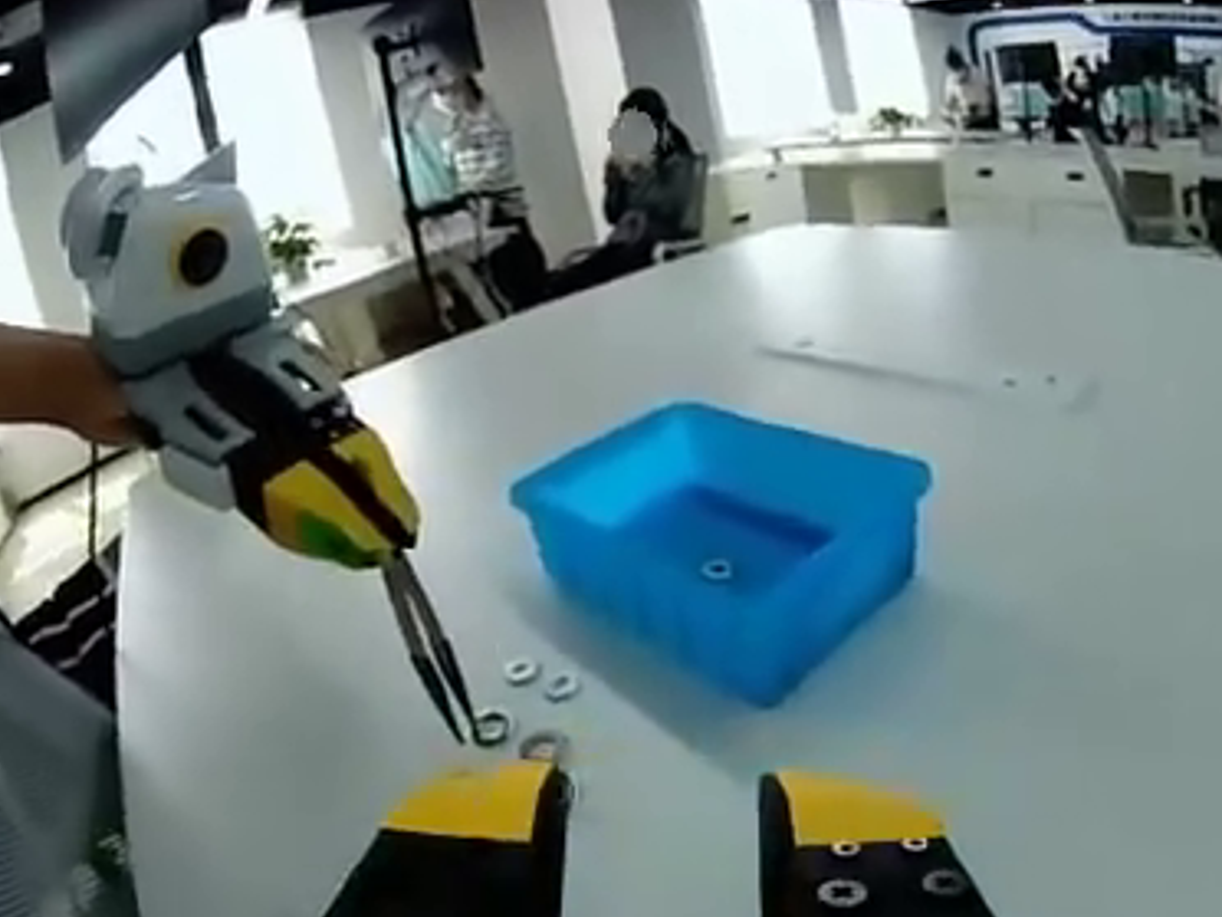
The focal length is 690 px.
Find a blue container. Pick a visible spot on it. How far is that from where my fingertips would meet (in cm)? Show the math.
Where the fingertips would meet: pixel (687, 776), depth ≈ 12.5 cm
Blue container: pixel (734, 540), depth ≈ 35.1 cm
Forward = object depth - fingertip depth = 35.1 - 12.5 = 22.6 cm
Right of the fingertips ≈ 3.0 cm
Down from the fingertips ≈ -2.0 cm
Total distance = sqrt(forward^2 + right^2 + down^2) = sqrt(22.6^2 + 3.0^2 + (-2.0)^2) = 22.9 cm
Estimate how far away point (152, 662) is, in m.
0.324
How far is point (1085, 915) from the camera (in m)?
0.138
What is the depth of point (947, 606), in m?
0.275
